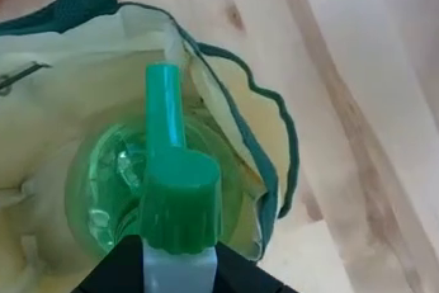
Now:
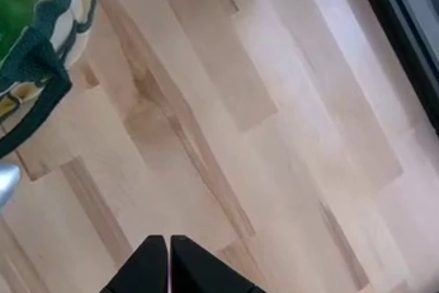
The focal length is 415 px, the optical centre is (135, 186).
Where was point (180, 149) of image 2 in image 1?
out of view
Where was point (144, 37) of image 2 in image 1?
[390, 165]
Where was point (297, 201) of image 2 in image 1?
out of view
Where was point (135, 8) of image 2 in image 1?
[385, 127]
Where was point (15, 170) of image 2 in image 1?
out of view
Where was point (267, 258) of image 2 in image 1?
out of view
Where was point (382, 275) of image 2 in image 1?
out of view
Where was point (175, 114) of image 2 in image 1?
[415, 263]
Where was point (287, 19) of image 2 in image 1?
out of view
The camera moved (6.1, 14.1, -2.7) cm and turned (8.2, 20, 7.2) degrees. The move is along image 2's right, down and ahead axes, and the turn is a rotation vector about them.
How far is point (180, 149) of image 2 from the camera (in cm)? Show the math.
Same point in image 1: out of view, so can't triangulate
Depth by eye ~ 35.3 cm
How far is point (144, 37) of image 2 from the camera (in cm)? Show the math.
Same point in image 1: (390, 165)
Lens distortion: small
Corrected for the turn = (390, 165) rotated by (-8.2, -20, -7.2) degrees = (220, 205)
Disparity in y = 205 - 37 = 168 px
Pixels from centre = 205 - 186 = 19 px
Depth = (focal length * move down - pixels from centre * move ahead) / disparity = (415 * 14.1 - 19 * (-2.7)) / 168 = (5851.5 - (-51.3)) / 168 = 5902.8 / 168 = 35.1 cm
